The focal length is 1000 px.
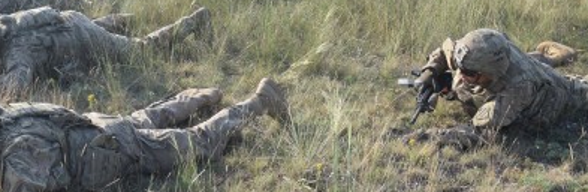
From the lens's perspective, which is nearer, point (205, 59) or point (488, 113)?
point (488, 113)

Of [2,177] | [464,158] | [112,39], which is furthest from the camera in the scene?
[112,39]

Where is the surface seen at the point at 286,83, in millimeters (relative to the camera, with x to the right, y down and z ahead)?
(-61, -103, 8085)

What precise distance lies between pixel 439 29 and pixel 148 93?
101 inches

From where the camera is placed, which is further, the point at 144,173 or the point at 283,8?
the point at 283,8

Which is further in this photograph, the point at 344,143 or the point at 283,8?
the point at 283,8

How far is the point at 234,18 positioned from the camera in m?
9.27

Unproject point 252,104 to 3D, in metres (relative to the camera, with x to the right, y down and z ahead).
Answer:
(-0.30, 0.06, 7.18)

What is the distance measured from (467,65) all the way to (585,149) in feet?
3.34

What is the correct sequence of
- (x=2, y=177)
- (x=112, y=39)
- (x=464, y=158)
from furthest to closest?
(x=112, y=39) > (x=464, y=158) > (x=2, y=177)

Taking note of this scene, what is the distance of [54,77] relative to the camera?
8.28 metres

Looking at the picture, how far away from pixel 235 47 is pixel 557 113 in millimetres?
3011

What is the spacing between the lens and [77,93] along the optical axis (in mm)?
7994

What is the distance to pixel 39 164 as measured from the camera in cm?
576

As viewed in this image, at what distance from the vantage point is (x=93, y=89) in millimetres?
8088

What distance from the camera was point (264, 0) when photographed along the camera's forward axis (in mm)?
9900

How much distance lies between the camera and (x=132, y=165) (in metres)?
6.33

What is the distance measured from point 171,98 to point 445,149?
6.69 ft

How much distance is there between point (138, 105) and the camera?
7872mm

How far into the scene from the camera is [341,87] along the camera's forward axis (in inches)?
316

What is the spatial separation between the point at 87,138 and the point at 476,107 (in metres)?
2.83

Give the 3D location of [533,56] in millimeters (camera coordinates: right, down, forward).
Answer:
(1822, -302, 7755)

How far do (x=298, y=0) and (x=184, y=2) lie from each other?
3.64 ft
